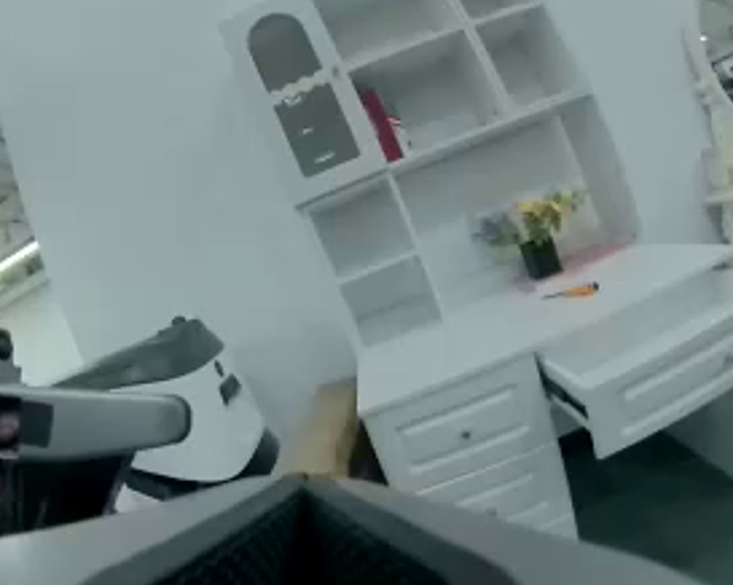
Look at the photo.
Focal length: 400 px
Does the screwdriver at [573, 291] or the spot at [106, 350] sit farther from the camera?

spot at [106, 350]

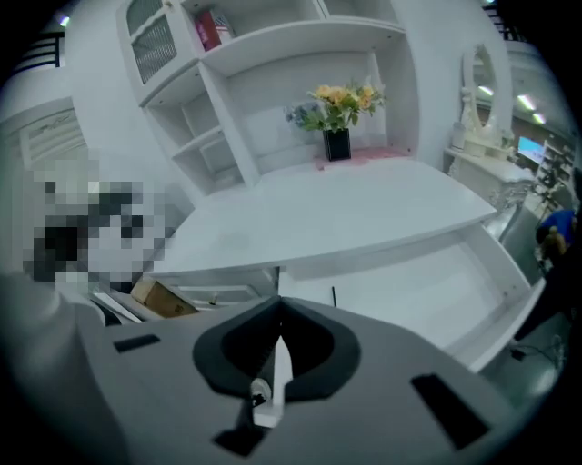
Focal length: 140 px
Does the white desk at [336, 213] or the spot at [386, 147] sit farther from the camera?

spot at [386, 147]

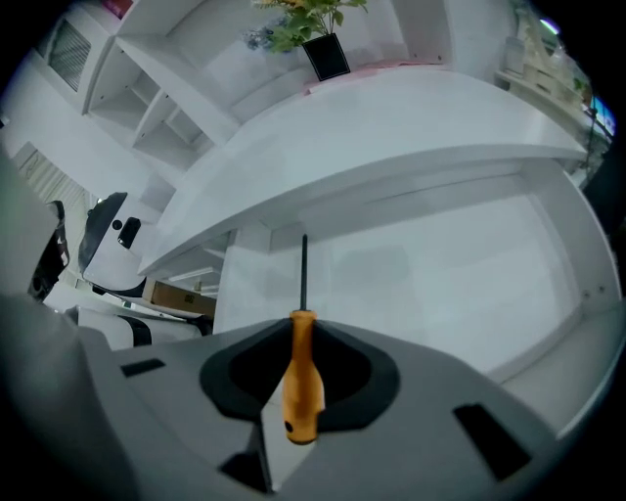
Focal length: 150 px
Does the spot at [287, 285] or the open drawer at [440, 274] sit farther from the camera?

spot at [287, 285]

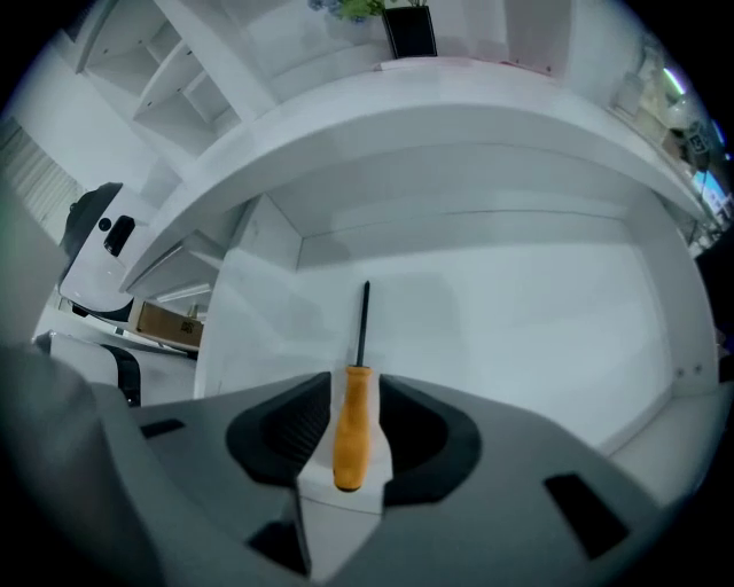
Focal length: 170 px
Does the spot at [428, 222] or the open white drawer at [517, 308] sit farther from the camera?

spot at [428, 222]

